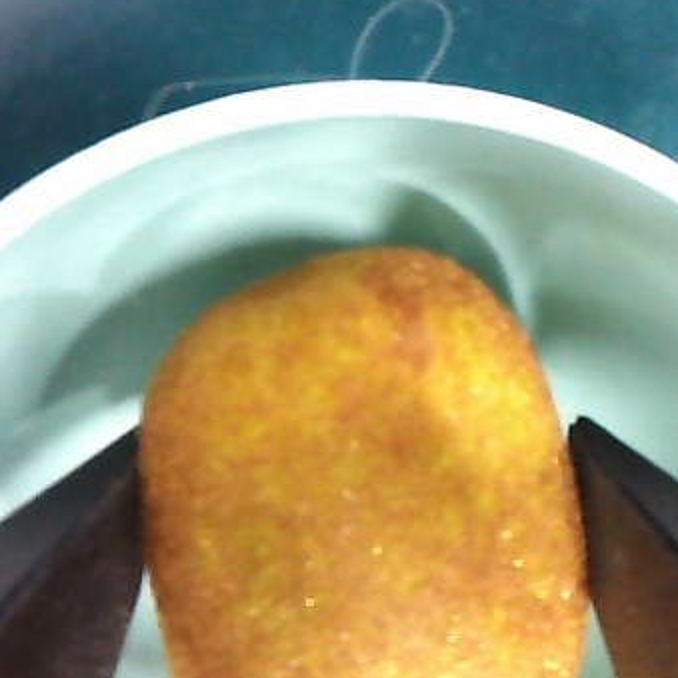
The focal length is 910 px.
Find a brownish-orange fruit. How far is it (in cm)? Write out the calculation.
Pixel: (361, 489)
Opposite edges: (143, 478), (571, 478)
Apparent span = 571 - 143 = 428 px
True span: about 5.1 cm
Depth = focal length * true span / apparent span = 910 * 5.1 / 428 = 10.8 cm
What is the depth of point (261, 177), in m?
0.126
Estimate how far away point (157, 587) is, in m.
0.107
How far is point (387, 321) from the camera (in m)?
0.108
